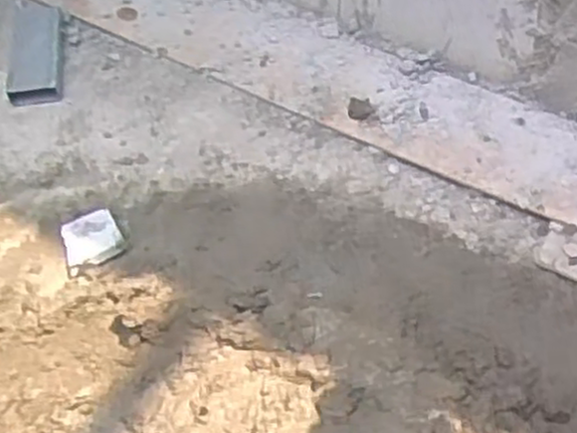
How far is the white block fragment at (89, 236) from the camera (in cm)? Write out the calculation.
Opposite edges: (65, 258), (123, 235)
Actual span ≈ 8.6 cm
Span in the image = √((123 - 65)² + (258 - 235)²) = 62 px
Focal length ≈ 780 px
Distance = focal length · actual span / span in the image = 780 · 8.6 / 62 = 108.2 cm
